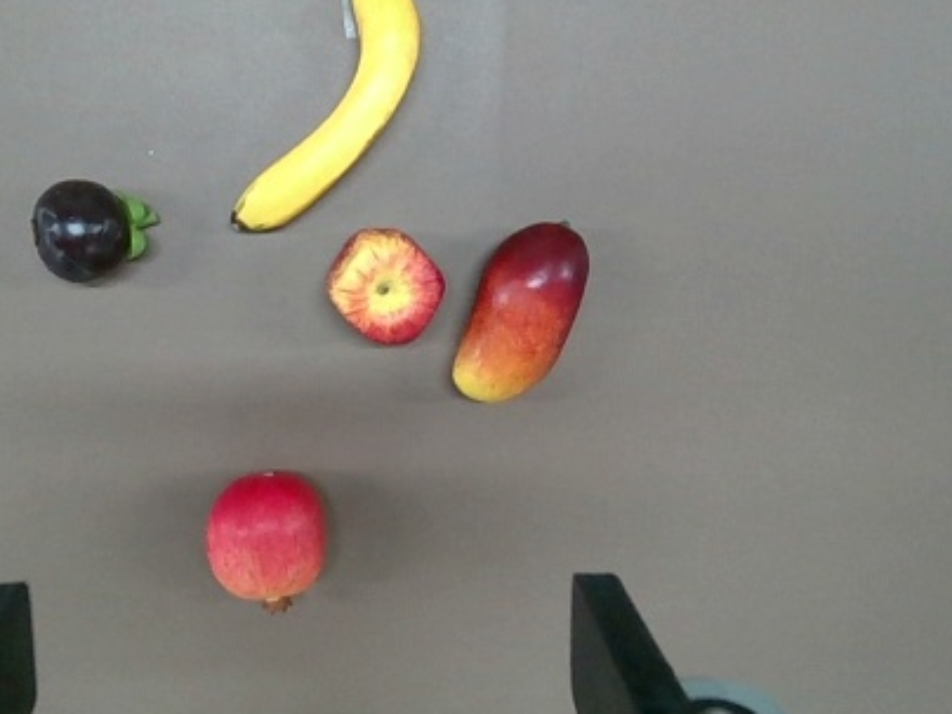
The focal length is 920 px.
<question>After rotating the picture a whole turn, is the small dark purple fruit at (88, 225) on the left or right of the yellow banana?</question>
<answer>left</answer>
<question>If this photo were flipped horizontally, left to right, would the yellow banana be on the left or right side of the small dark purple fruit at (88, 225)?</question>
<answer>left</answer>
